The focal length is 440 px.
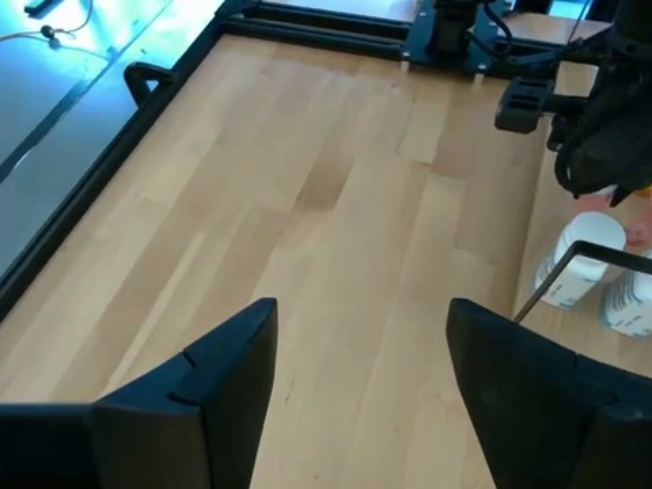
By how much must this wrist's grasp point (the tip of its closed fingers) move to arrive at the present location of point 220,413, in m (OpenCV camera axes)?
(-0.026, 0.007, -0.039)

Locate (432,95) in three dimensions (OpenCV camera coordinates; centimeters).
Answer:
(15.0, -21.0, 62.2)

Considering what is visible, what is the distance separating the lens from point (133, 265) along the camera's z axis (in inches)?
19.15

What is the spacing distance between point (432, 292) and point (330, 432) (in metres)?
0.172

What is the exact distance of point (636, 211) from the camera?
1.453ft

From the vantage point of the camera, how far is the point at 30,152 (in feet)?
5.937

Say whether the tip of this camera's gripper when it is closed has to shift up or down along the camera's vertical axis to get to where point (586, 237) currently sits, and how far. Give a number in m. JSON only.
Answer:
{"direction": "up", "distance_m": 0.026}

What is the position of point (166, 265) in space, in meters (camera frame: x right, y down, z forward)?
(-0.177, 0.023, 0.485)

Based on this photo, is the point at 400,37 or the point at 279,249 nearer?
the point at 279,249

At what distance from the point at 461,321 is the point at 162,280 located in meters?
0.430

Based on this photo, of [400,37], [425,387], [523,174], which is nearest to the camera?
[425,387]

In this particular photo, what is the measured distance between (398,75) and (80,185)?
460 mm

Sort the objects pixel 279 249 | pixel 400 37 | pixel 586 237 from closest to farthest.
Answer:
pixel 586 237, pixel 279 249, pixel 400 37

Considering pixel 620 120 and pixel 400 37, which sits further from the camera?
pixel 400 37

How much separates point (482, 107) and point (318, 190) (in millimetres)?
264

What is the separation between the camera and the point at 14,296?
46.7 cm

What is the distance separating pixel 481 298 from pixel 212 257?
290 millimetres

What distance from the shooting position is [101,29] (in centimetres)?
229.2

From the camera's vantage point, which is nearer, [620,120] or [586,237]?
[620,120]

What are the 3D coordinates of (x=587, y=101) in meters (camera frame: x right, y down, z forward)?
(0.189, -0.104, 0.318)

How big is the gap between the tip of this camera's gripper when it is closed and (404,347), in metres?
0.330

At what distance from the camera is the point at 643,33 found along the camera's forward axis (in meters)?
0.265

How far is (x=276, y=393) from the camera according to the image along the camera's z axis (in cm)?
40.4

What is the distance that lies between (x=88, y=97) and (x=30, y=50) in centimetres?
56.9

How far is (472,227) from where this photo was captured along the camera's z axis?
496 millimetres

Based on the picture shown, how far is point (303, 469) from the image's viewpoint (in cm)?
36.8

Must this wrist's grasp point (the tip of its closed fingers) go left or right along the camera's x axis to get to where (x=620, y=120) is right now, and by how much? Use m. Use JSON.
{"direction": "right", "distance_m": 0.187}
